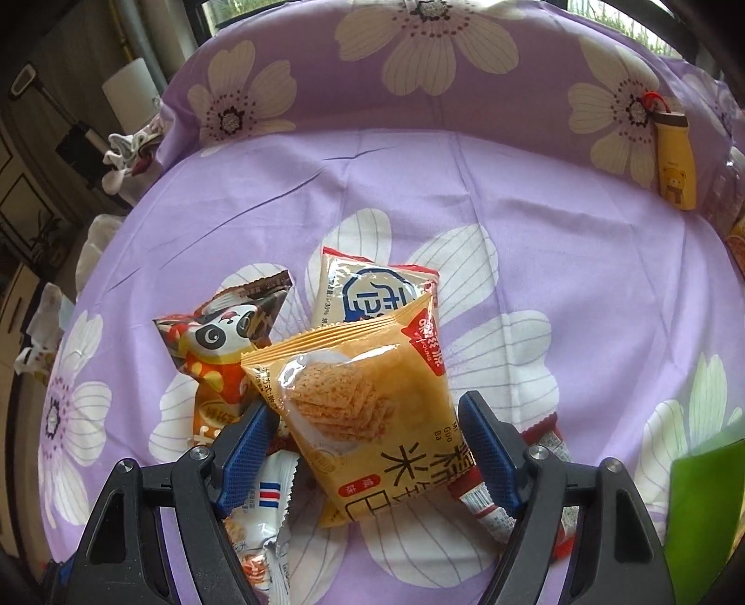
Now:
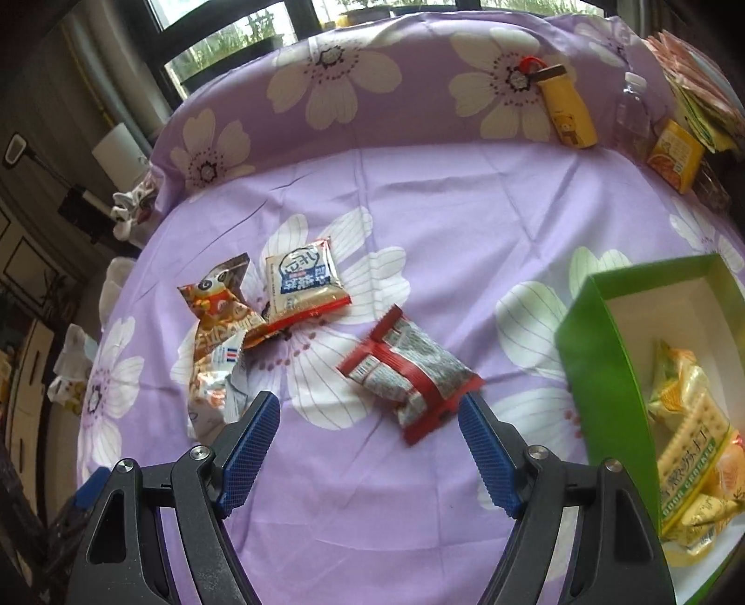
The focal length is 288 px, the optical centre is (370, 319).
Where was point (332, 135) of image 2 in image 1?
[413, 106]
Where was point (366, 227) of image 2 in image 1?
[492, 264]
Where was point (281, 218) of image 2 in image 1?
[344, 208]
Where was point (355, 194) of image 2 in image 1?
[466, 201]
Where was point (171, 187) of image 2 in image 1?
[180, 134]
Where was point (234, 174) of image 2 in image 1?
[266, 129]
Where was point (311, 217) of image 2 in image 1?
[397, 219]
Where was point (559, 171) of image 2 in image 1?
[676, 239]
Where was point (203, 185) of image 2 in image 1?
[222, 137]
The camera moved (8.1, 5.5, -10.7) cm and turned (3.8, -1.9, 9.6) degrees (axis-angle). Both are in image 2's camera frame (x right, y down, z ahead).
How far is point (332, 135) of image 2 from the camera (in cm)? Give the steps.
Same point in image 1: (413, 106)
Lens distortion: too large to triangulate
Depth ~ 39.8 cm
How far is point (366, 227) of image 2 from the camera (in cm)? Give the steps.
Same point in image 1: (492, 264)
Lens distortion: too large to triangulate
Depth ~ 27.8 cm
